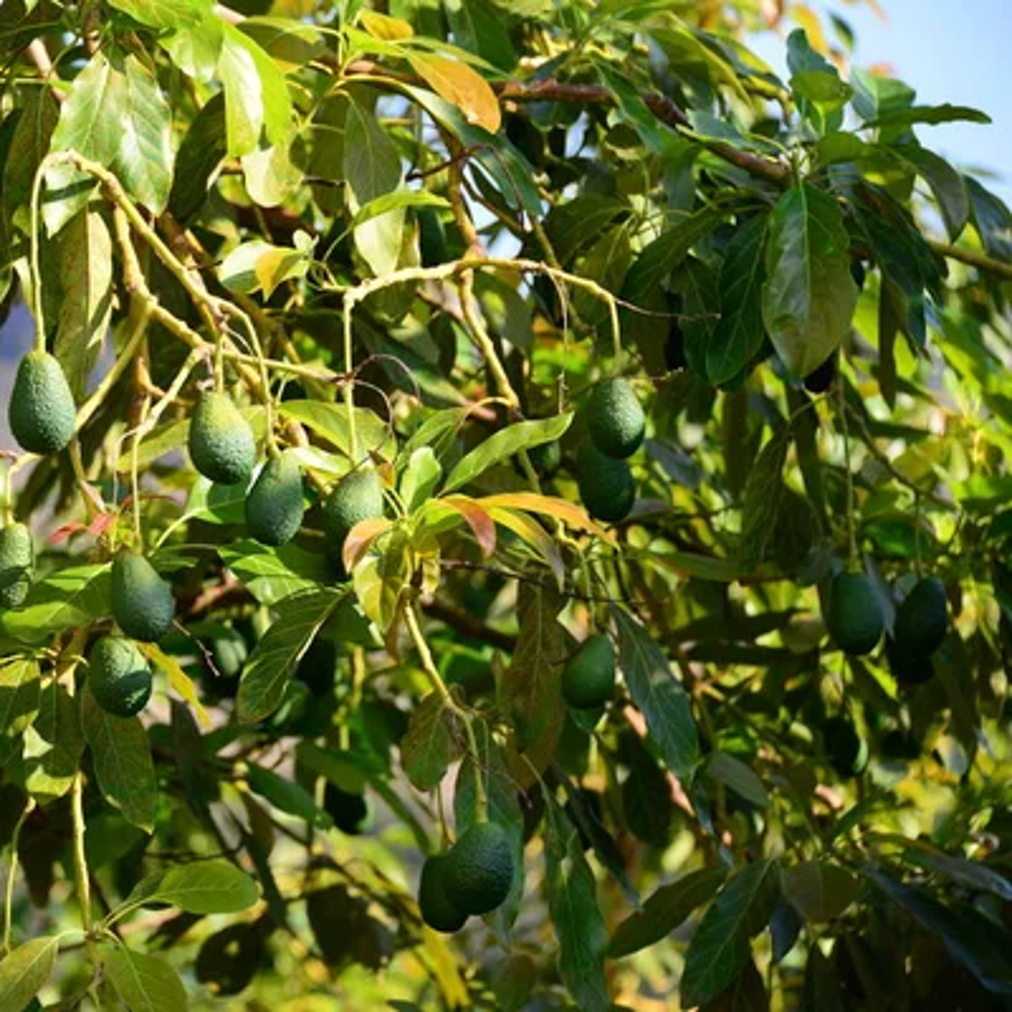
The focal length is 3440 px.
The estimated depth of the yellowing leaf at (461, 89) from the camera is 3.21 m.
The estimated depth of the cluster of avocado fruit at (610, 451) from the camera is 3.13 m.
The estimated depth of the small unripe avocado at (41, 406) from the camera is 2.81 m.
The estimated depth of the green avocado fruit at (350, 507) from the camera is 2.80 m.
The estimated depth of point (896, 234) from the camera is 3.34 m.
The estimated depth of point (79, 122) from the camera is 2.97 m.
